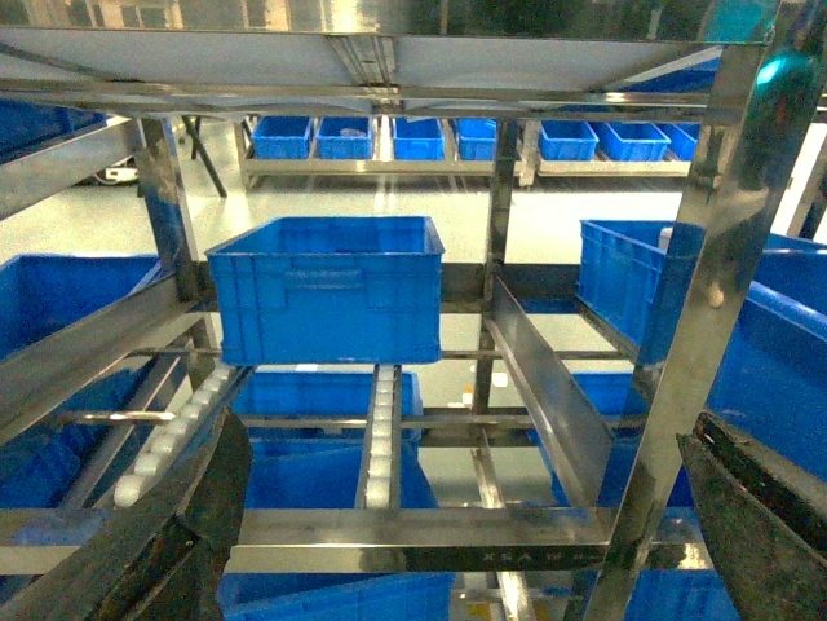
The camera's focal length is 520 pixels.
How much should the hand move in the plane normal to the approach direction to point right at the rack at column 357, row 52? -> 2.0in to the left, 2.0in up
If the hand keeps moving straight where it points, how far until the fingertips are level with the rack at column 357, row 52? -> About 11.6in
